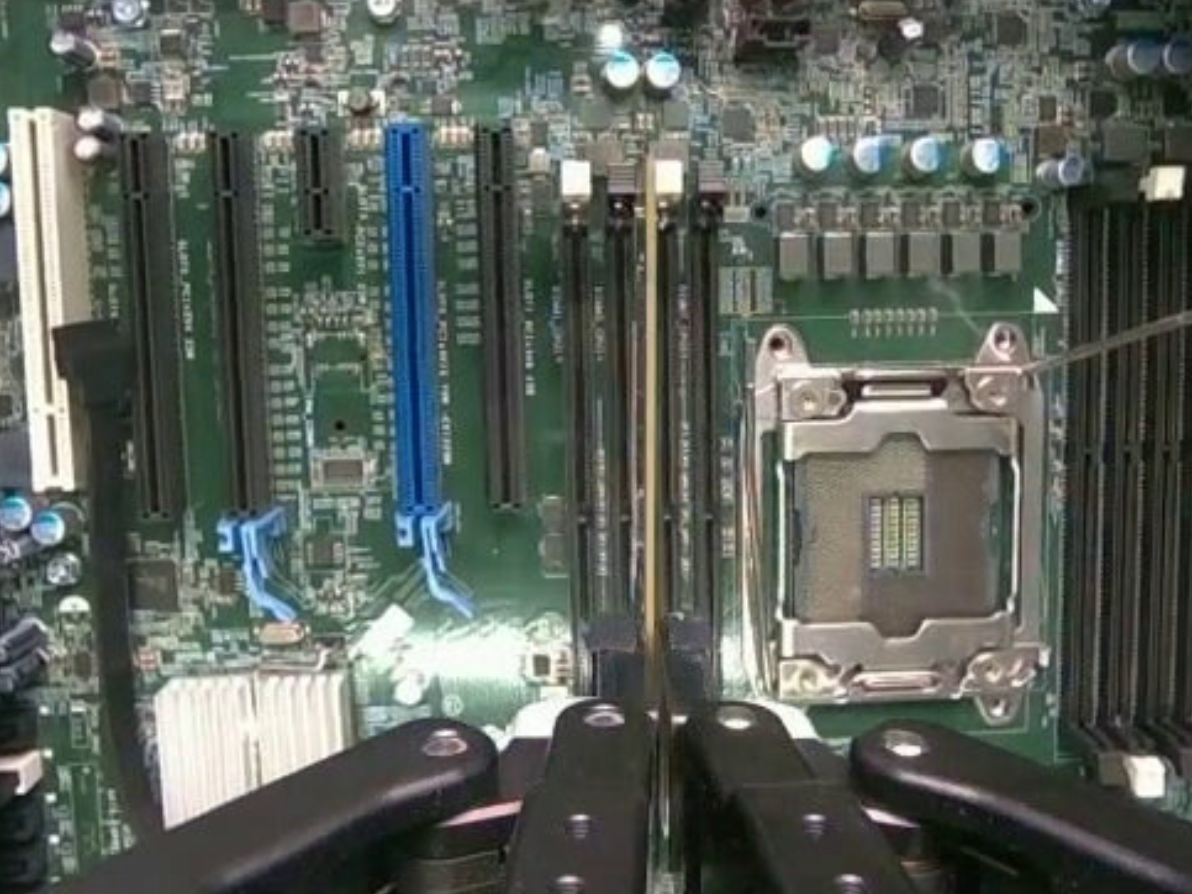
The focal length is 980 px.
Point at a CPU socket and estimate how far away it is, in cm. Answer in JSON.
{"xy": [904, 470], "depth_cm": 23.9}
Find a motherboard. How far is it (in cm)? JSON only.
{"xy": [558, 292], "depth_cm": 23.5}
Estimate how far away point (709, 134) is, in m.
0.234
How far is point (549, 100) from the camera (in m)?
0.232
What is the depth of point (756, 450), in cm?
23.8
